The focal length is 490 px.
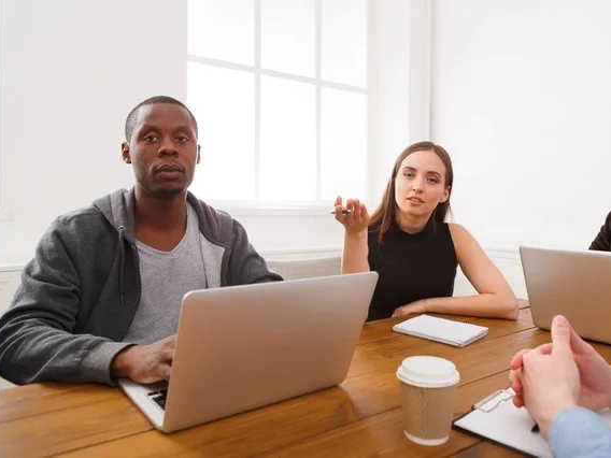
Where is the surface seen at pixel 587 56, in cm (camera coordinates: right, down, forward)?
(152, -93, 264)

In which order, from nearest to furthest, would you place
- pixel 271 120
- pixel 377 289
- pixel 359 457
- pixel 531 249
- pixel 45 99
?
pixel 359 457, pixel 531 249, pixel 377 289, pixel 45 99, pixel 271 120

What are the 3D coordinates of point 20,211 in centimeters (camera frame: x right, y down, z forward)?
(-125, -8, 218)

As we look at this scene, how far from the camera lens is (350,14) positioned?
11.5 feet

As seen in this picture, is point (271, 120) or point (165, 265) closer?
point (165, 265)

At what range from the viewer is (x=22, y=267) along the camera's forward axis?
6.92 ft

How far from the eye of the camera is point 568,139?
2733 millimetres

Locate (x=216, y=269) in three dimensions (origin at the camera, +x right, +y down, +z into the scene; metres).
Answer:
(-0.25, 0.12, 1.42)

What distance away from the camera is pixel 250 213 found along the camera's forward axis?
289cm

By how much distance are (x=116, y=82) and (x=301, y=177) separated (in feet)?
4.58

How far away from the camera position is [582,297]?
3.87ft

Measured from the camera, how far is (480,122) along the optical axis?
316cm

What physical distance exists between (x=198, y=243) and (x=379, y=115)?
8.09 feet

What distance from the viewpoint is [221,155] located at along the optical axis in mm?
3011

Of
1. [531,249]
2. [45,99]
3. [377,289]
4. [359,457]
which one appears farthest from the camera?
[45,99]

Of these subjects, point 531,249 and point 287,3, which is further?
point 287,3

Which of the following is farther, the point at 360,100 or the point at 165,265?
the point at 360,100

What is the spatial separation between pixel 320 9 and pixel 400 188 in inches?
77.7

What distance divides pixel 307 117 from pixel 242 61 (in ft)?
1.92

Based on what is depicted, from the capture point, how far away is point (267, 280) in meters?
1.47

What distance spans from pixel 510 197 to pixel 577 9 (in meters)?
1.09

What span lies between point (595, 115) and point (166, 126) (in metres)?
2.35

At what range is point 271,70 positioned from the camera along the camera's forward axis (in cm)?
316
